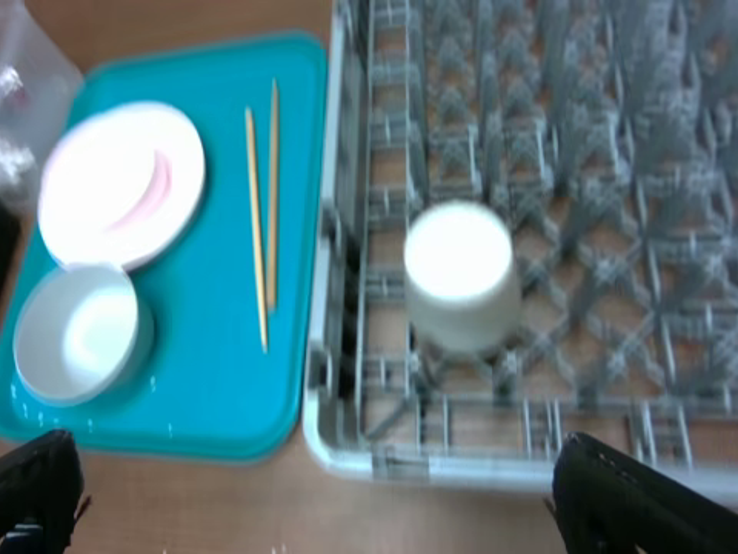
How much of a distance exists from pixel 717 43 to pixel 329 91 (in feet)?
0.999

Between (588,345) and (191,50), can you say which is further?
(191,50)

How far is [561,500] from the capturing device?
9.8 centimetres

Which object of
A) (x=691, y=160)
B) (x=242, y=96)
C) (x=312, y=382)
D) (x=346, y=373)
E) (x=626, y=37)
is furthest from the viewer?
(x=242, y=96)

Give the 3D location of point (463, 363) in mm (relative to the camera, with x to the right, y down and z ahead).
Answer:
(67, 63, 369)

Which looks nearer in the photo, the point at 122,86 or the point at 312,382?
the point at 312,382

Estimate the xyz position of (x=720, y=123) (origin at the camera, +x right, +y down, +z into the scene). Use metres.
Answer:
(0.253, -0.111, 0.388)

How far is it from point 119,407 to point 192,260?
141mm

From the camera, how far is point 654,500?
0.073 meters

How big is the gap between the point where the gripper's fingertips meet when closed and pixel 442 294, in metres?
0.176

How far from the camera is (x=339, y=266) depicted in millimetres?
329

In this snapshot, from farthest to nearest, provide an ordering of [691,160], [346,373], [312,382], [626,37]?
[626,37] > [691,160] > [346,373] > [312,382]

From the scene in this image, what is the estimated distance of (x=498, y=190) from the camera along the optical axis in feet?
1.322

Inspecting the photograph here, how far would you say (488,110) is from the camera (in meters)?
0.432

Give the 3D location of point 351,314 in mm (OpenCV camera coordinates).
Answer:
(-14, 28, 374)

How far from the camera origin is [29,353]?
39.6cm

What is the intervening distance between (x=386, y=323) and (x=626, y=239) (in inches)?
7.19

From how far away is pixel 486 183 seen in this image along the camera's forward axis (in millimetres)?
405

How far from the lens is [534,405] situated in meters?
0.352

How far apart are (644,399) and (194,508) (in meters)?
0.325

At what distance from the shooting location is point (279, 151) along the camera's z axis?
467 mm

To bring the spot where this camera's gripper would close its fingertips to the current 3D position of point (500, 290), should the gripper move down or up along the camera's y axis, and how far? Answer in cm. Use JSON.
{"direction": "up", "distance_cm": 2.8}

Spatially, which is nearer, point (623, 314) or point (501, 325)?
point (501, 325)

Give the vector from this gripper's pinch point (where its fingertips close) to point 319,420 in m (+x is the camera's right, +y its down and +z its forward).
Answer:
(-0.018, 0.048, 0.189)

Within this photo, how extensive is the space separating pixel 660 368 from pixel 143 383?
388mm

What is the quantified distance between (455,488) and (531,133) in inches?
10.89

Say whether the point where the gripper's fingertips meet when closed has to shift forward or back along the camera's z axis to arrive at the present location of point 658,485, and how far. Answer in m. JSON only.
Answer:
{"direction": "back", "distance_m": 0.019}
